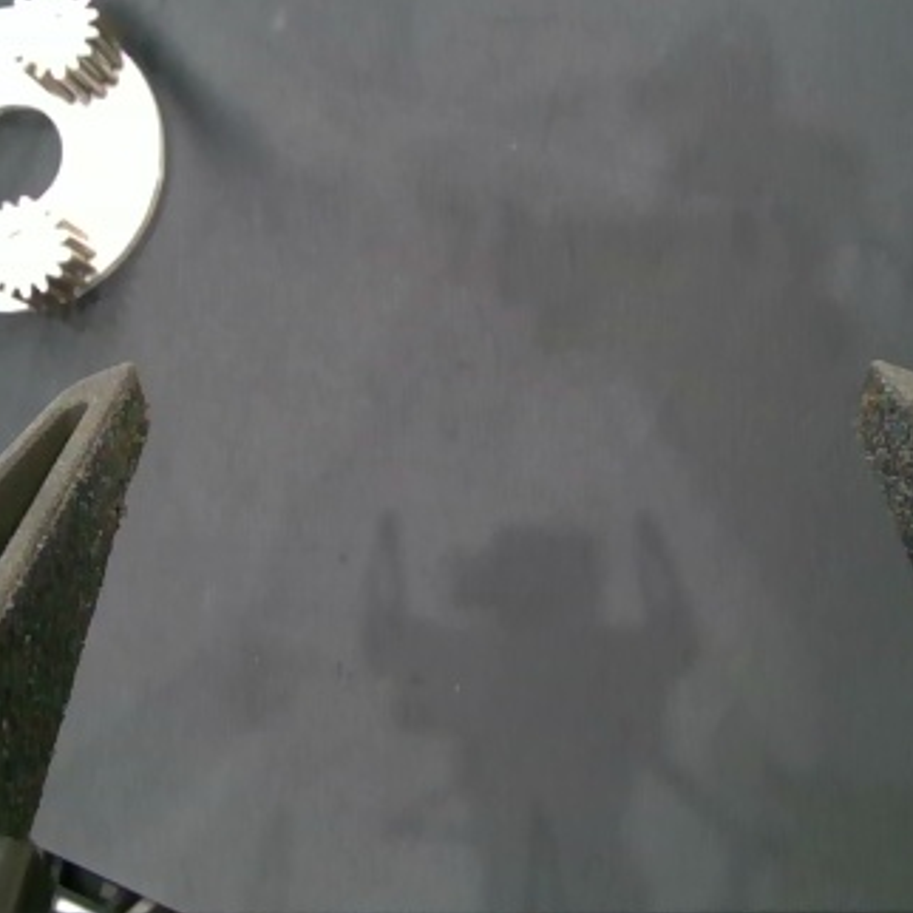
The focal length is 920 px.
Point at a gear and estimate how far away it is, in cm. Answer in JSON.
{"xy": [72, 60], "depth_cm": 38.2}
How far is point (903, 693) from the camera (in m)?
0.358
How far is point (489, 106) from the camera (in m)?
0.391
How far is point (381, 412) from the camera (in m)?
0.389
